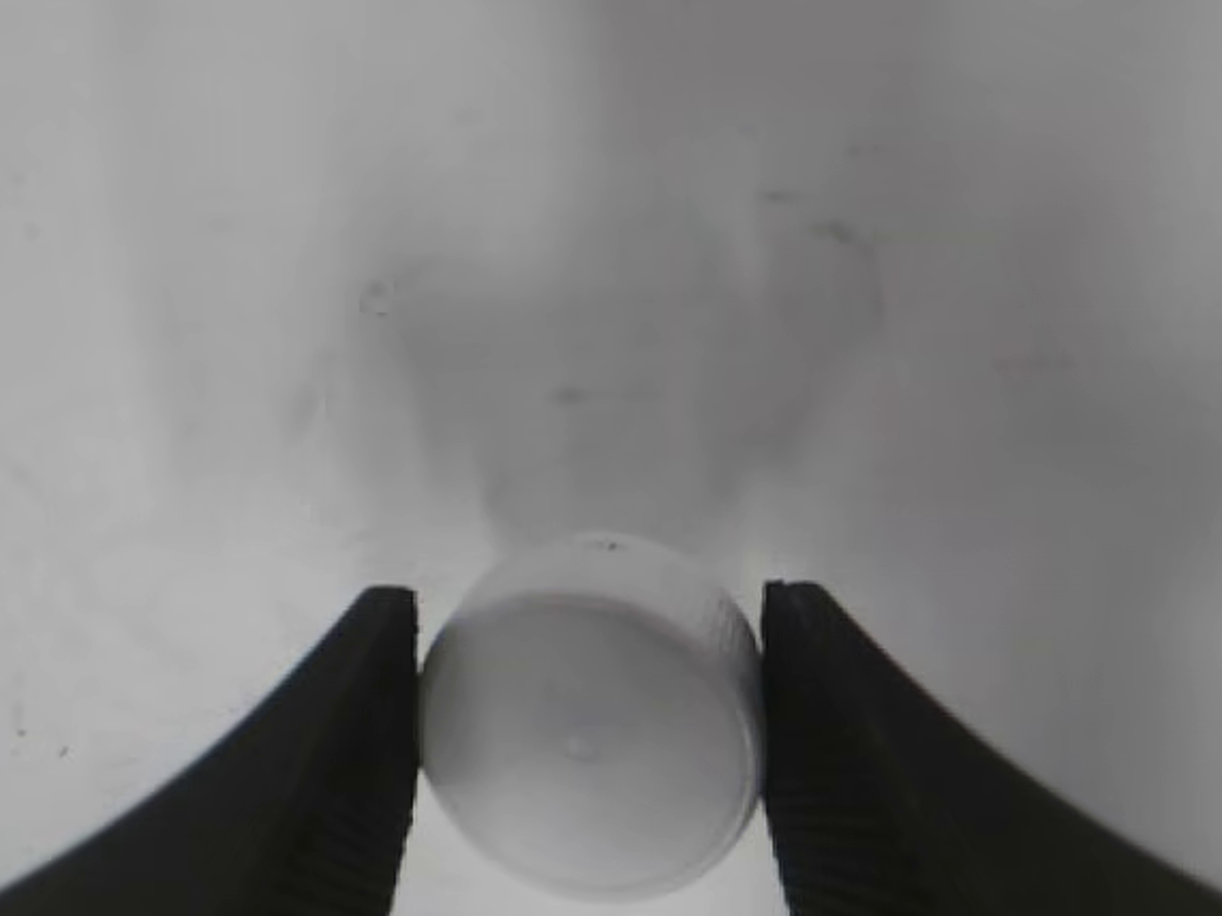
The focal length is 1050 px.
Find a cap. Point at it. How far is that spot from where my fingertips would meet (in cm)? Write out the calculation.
Where the fingertips would meet: at (594, 663), depth ≈ 12.1 cm
Cap: at (589, 730), depth ≈ 11.3 cm
Ahead = object depth − fingertip depth = 11.3 − 12.1 = -0.8 cm
Right of the fingertips ≈ 0.0 cm
Down from the fingertips ≈ 0.5 cm
Distance = √(ahead² + right² + down²) = √((-0.8)² + 0.0² + 0.5²) = 0.9 cm
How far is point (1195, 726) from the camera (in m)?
0.14
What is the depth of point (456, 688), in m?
0.12
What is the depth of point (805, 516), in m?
0.14
